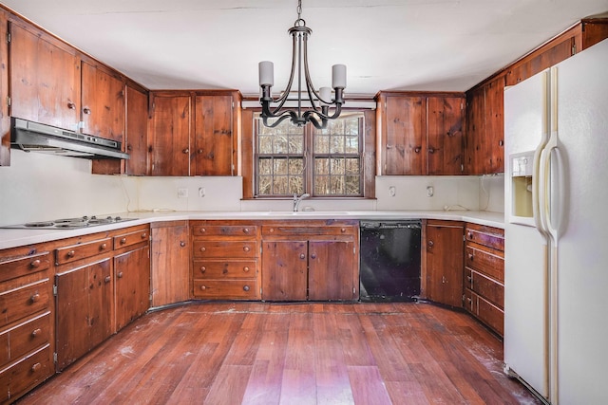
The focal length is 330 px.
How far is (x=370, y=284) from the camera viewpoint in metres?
3.46

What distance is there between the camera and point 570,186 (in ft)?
5.15

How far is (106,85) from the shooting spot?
10.1 feet

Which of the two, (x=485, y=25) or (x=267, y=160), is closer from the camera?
(x=485, y=25)

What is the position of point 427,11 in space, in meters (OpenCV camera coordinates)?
(0.81, -1.25, 2.18)

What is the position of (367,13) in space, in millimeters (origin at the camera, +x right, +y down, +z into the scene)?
(416, -1246, 2199)

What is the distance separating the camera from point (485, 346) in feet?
8.18

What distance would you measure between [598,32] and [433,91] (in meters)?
1.65

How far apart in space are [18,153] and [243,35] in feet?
6.25

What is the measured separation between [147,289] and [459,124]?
3.77 meters

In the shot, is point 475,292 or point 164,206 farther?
point 164,206

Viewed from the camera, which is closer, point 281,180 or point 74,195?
point 74,195

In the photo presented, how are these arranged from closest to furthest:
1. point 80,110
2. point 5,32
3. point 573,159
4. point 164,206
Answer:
point 573,159, point 5,32, point 80,110, point 164,206

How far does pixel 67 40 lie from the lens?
2.55 metres

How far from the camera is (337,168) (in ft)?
13.7

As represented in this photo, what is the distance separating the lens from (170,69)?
10.5ft

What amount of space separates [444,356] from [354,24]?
7.92ft

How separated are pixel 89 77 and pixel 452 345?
367cm

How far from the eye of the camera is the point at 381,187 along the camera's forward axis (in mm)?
4109

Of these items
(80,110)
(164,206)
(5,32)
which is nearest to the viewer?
(5,32)

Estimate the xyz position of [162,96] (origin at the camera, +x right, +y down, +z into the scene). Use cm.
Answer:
(-160, -121, 379)

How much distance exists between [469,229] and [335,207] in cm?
151

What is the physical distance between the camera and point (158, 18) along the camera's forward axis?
2.26m
